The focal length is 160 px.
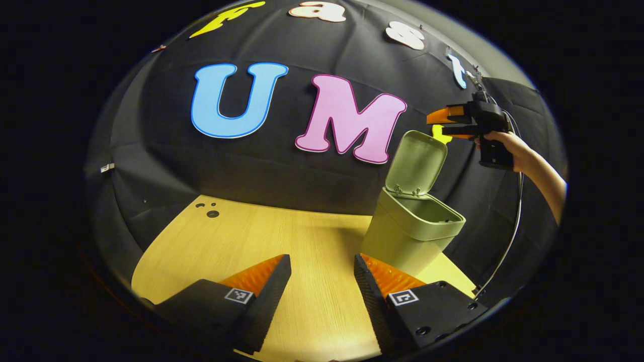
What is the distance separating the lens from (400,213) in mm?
309

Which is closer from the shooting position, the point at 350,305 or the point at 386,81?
the point at 350,305

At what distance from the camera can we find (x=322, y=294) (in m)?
0.31

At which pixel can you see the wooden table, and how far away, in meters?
(282, 236), 0.505 meters

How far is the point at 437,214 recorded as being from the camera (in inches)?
15.00

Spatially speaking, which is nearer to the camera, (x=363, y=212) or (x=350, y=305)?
(x=350, y=305)

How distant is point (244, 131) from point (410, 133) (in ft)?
1.64

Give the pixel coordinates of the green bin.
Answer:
(410, 236)

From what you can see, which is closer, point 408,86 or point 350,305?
point 350,305

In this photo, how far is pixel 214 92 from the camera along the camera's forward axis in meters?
0.35

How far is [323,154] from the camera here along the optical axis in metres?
0.55

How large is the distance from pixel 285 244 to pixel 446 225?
1.476 ft

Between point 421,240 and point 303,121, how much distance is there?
495 mm

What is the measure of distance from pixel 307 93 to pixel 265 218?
0.53 m

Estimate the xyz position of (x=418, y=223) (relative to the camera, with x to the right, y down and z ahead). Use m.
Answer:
(0.183, 0.082, 0.258)

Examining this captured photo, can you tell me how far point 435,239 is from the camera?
10.43 inches

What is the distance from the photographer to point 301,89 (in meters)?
0.42

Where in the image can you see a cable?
[512, 236]

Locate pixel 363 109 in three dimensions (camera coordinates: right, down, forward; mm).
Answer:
(143, -296, 480)

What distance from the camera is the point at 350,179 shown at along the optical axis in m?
0.62
